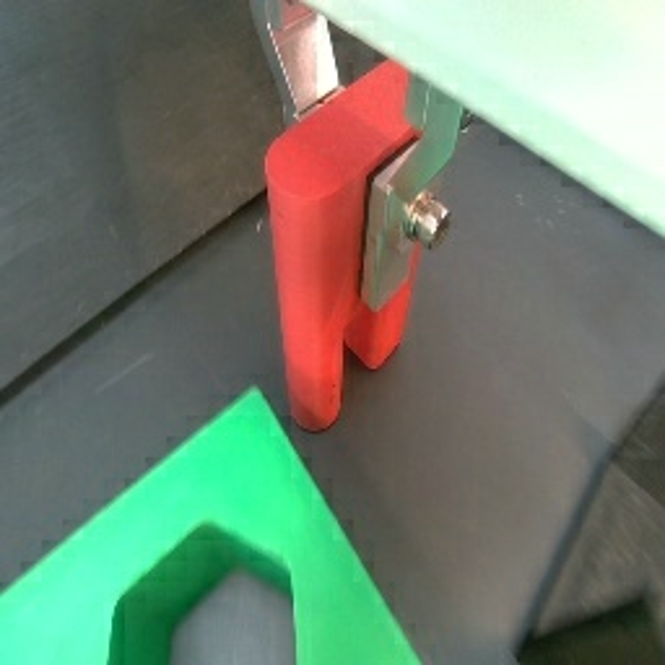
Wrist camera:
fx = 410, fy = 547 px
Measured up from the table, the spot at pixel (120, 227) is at 2.6 cm.
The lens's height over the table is 17.1 cm.
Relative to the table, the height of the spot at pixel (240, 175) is 1.8 cm.
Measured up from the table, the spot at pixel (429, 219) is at 8.3 cm.
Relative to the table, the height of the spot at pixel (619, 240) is 0.0 cm.
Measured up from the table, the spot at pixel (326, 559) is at 5.0 cm.
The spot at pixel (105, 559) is 5.0 cm above the table.
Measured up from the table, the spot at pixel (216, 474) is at 5.0 cm.
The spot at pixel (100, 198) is 3.6 cm above the table.
